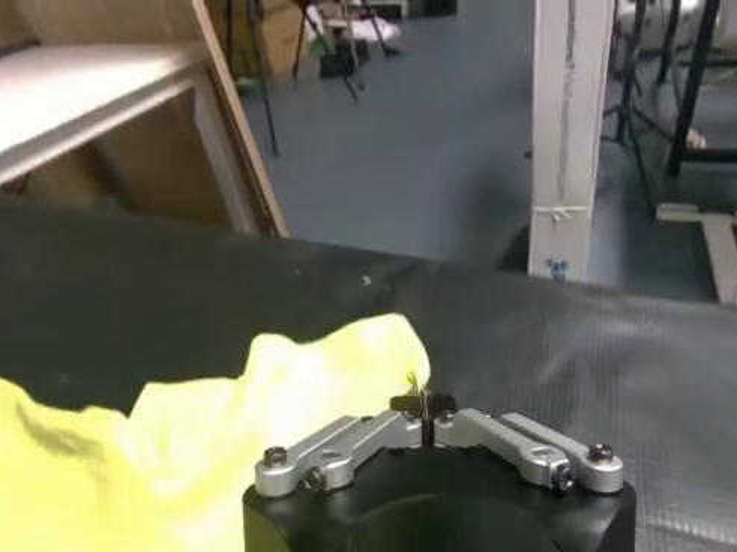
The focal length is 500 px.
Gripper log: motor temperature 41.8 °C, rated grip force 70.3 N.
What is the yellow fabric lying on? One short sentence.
The yellow fabric is lying on a black surface.
What's the distance from my viewpoint to the spot at (140, 434)? Use feet.
0.8 feet
please estimate depth for pixel (240, 459)
Use feet.
0.7 feet
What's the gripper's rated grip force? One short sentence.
The gripper's rated grip force is 70.3 N.
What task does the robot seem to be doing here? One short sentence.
It seems to be handling a piece of cloth with its gripper.
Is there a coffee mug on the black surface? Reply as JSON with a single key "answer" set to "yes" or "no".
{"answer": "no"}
Can you tell if pixel (424, 249) is more than 9 feet away from the camera? (yes/no)
no
How far is pixel (413, 68) from me, looking through this camera? Use feet.
11.0 feet
